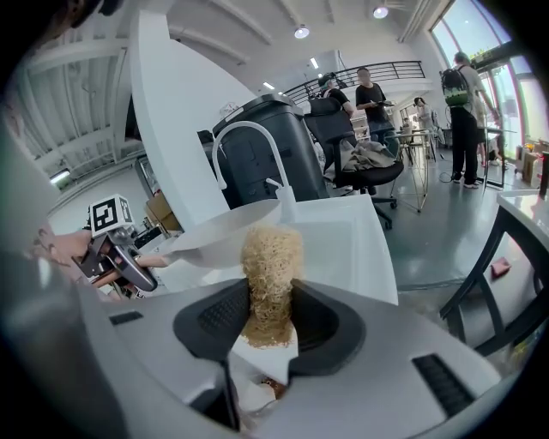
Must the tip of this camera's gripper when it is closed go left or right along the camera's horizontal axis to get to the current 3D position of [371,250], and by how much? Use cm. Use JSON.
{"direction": "right", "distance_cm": 18.8}

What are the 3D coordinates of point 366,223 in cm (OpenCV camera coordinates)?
(22.5, 1.7, 27.1)

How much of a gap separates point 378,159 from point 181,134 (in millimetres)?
1316

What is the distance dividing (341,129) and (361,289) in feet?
4.470

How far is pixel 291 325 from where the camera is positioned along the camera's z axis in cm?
9.5

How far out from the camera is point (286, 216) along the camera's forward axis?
446mm

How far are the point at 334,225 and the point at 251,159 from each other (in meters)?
0.624

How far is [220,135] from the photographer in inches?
13.41

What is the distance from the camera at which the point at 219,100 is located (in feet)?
5.295

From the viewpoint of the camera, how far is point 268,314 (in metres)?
0.092

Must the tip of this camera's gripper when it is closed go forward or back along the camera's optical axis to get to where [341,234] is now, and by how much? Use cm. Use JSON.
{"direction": "forward", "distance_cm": 18.3}

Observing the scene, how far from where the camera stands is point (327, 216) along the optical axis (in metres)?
0.378

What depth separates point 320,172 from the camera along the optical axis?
0.871 metres

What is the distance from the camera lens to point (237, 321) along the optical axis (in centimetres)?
8.1

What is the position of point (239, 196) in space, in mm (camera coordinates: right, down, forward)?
(-242, -144, 923)

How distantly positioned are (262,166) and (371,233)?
26.00 inches

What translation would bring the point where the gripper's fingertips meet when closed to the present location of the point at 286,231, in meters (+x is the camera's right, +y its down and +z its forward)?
(0.019, -0.041, 0.002)

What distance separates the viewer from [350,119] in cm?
104.8

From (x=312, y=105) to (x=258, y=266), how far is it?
53.99 inches

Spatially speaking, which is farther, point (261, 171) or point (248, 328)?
point (261, 171)

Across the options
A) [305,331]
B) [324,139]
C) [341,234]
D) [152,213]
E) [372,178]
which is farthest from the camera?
[152,213]

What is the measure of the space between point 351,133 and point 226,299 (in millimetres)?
883

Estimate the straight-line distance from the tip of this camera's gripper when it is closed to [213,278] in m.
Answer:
0.327

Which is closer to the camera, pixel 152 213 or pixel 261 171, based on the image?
pixel 261 171

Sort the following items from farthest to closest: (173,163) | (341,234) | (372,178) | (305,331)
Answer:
(372,178) > (173,163) > (341,234) > (305,331)

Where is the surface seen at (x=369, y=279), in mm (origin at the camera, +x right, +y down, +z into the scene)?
(144, 94, 156)

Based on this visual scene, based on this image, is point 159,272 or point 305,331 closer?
point 305,331
